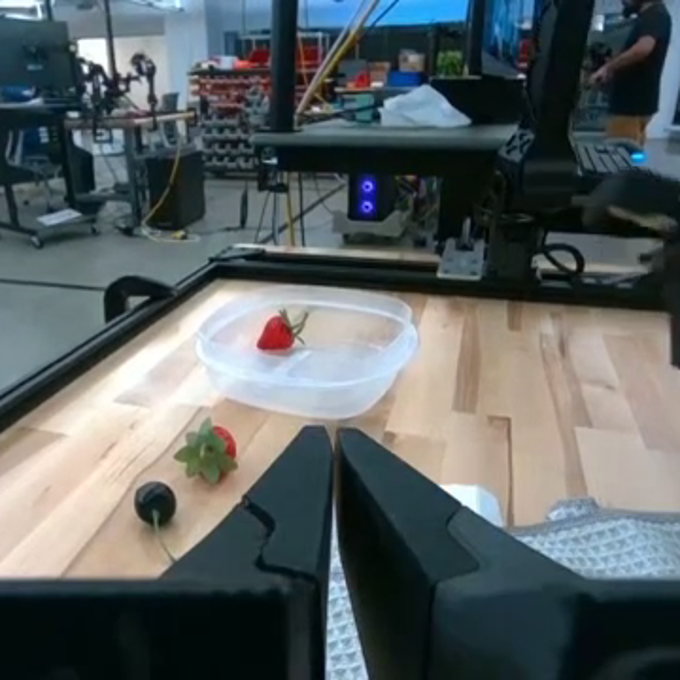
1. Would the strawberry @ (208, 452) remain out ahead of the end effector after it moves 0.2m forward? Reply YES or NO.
YES
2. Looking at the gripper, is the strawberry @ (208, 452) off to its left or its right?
left
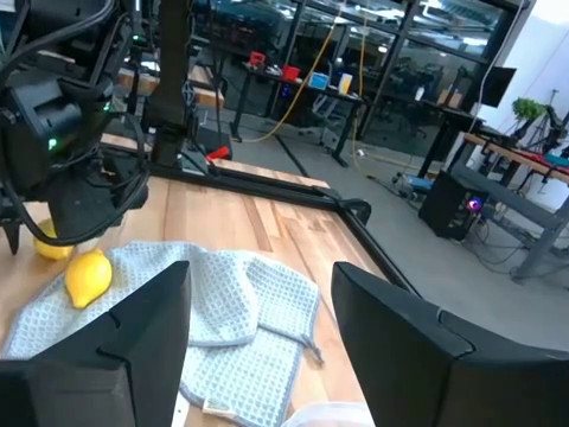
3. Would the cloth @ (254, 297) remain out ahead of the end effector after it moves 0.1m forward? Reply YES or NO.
YES
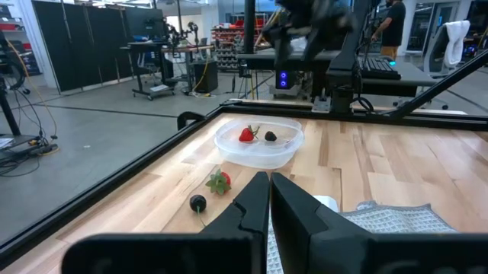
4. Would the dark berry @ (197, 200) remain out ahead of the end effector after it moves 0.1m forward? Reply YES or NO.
YES
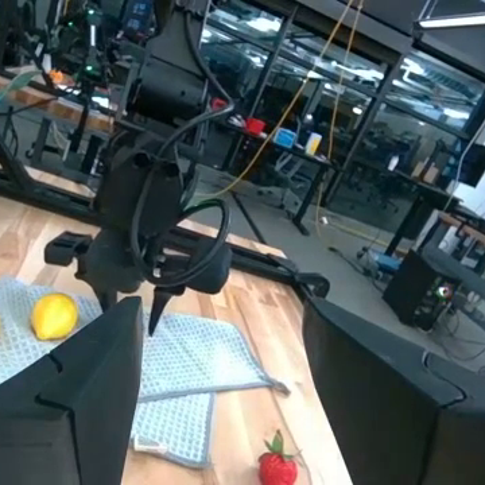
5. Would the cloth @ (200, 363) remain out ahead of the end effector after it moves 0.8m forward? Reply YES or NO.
NO
